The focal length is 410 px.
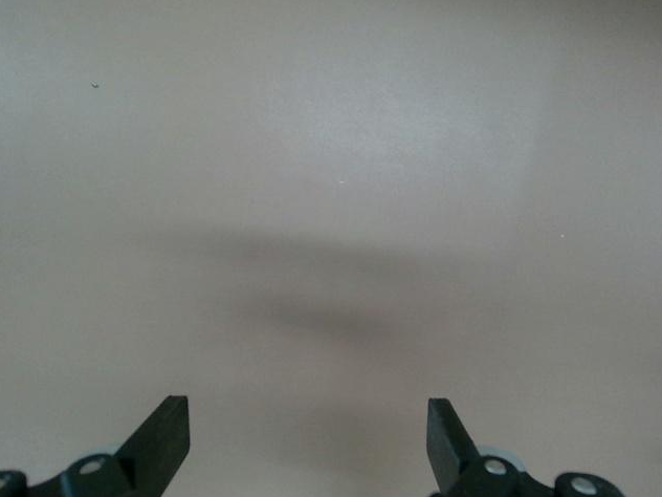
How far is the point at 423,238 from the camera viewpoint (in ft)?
1.597

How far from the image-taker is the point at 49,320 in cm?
52.7

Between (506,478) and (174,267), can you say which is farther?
(174,267)

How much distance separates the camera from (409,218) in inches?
19.04

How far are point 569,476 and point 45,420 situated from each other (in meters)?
0.662

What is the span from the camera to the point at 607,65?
443 mm

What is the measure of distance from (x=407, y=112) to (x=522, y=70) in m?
0.133

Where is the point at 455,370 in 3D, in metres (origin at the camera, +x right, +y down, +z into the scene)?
(0.158, 0.156, 0.513)

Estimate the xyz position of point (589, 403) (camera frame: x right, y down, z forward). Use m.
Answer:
(0.332, 0.199, 0.512)

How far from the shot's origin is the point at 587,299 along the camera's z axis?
0.489m

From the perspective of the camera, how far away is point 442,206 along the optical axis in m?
0.479

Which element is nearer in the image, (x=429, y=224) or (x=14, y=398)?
(x=429, y=224)

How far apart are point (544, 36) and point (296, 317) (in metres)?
0.428

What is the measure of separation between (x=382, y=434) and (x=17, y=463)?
0.510 meters

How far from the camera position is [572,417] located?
20.32 inches

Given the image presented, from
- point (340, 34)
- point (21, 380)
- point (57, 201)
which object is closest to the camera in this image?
point (340, 34)

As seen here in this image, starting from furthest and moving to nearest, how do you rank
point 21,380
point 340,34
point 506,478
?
point 21,380, point 340,34, point 506,478

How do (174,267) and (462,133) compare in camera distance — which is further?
(174,267)

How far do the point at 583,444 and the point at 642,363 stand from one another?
12.9 centimetres

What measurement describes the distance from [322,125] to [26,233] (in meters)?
0.393

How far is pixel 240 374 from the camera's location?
0.528 metres

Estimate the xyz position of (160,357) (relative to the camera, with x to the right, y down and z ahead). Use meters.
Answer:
(-0.222, 0.142, 0.529)

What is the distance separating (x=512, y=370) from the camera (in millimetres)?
509
